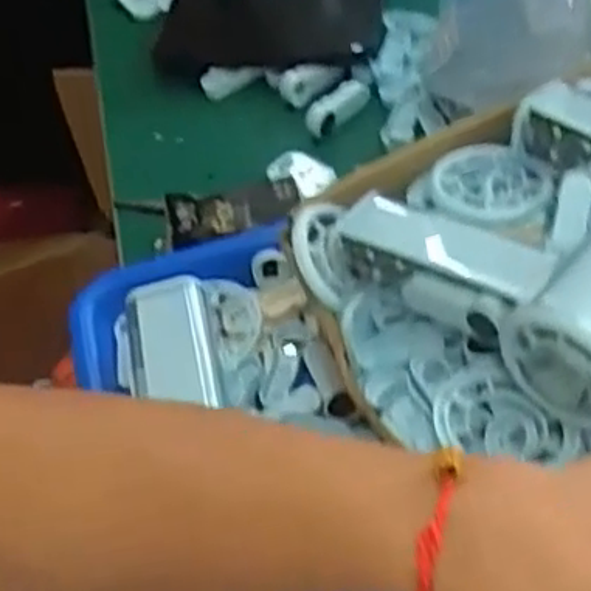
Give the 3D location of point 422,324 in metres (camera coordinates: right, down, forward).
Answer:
(0.055, 0.013, 0.393)

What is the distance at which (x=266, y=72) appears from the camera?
0.617m

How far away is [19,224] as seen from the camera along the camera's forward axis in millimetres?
1077

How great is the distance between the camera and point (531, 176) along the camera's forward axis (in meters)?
0.418

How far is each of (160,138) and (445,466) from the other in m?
0.405

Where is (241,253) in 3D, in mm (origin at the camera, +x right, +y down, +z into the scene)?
(-26, -20, 499)

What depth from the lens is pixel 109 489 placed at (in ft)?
0.857

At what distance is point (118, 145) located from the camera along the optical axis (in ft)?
2.084

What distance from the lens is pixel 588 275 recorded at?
1.055ft

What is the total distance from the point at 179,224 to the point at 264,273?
0.054 m

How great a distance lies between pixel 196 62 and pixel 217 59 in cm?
1.5

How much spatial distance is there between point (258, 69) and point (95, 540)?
16.36 inches

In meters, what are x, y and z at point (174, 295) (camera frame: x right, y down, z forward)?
(-0.056, 0.001, 0.461)

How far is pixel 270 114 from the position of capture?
24.25 inches

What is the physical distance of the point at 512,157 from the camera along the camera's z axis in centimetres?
42.6

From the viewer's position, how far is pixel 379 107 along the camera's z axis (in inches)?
23.10
